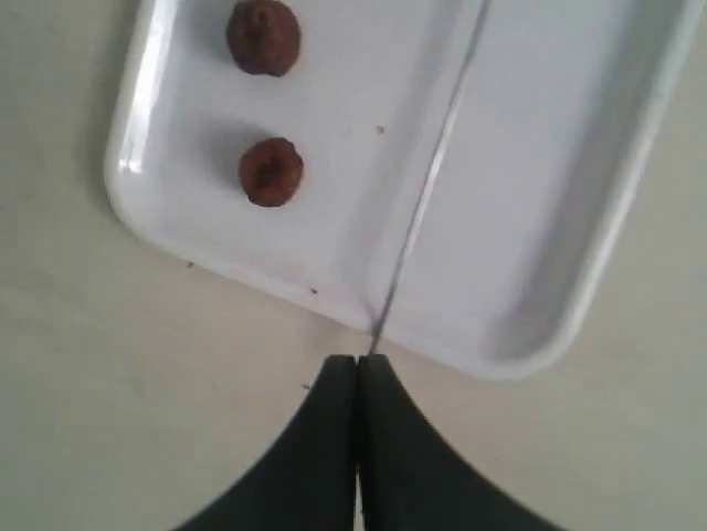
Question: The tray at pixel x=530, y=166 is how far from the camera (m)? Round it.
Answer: 0.21 metres

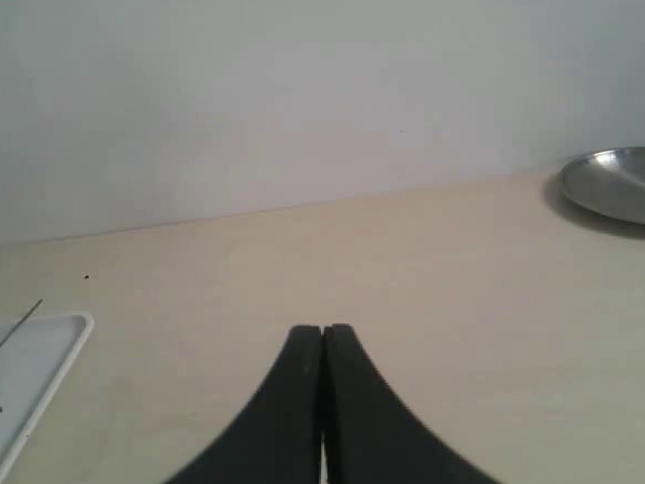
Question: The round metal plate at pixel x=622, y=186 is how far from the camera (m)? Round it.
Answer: 0.60 metres

